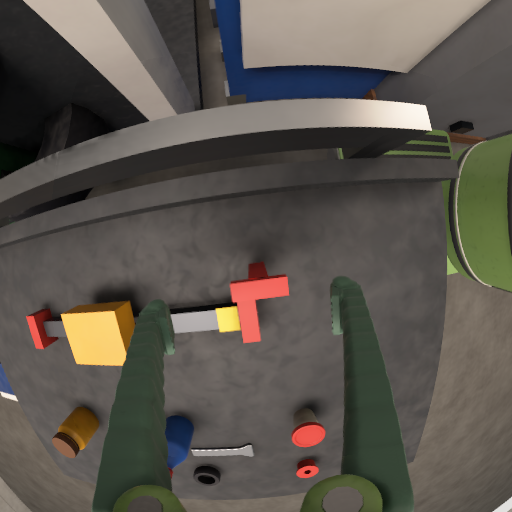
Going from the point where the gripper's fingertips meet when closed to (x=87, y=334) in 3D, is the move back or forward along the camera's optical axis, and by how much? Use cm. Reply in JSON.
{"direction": "forward", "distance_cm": 9.0}

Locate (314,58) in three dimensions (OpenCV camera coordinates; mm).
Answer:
(215, -724, 761)

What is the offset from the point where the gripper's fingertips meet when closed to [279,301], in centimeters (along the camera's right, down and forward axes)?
(4.1, 2.2, 17.0)

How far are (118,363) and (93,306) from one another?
96 millimetres

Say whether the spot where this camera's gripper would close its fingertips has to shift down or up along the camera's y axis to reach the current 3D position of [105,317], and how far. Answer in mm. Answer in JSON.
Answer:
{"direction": "down", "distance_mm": 37}

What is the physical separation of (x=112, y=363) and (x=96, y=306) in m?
0.090

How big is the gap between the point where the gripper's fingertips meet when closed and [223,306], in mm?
160

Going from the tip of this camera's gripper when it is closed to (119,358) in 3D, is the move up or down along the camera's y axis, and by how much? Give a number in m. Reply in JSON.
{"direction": "down", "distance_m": 0.099}

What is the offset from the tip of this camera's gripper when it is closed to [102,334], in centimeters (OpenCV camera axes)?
(-21.3, 6.3, 9.0)

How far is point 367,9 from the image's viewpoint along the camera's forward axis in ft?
1.526

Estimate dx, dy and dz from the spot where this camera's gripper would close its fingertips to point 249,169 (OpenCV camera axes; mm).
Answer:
(-3, -156, 87)

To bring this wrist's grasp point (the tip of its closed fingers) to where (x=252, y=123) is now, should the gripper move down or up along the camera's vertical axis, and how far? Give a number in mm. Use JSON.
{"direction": "up", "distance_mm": 166}

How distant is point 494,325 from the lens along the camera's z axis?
1454mm

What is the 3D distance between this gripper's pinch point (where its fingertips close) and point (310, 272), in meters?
0.189

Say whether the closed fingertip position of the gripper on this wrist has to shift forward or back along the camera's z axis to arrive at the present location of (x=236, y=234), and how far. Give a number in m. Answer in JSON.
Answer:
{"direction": "forward", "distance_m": 0.157}

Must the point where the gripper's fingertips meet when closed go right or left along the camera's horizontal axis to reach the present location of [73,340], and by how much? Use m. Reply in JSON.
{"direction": "left", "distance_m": 0.272}

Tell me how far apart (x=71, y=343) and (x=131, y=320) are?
0.360ft

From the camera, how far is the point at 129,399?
0.296 ft

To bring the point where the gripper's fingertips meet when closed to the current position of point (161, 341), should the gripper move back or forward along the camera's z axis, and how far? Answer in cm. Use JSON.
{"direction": "back", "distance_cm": 4.6}

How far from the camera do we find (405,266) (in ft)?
1.303
